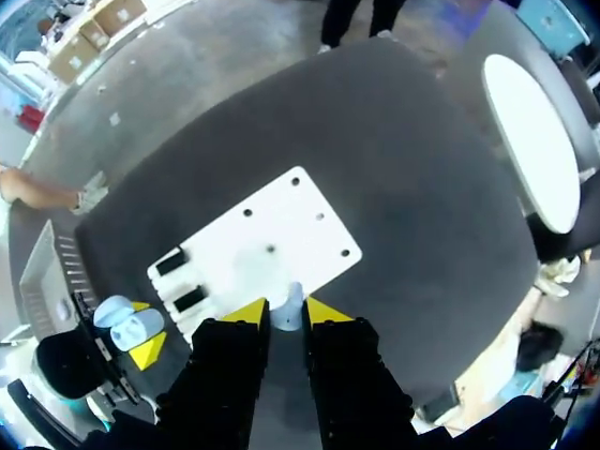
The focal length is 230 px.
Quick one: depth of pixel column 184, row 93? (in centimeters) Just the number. 114.5
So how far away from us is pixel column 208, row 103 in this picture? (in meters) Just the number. 1.129
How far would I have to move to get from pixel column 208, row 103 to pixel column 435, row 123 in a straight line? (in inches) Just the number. 49.1
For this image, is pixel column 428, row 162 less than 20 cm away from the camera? no
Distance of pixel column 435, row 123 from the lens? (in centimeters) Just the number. 32.8
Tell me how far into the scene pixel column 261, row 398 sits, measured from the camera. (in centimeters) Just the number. 28.2
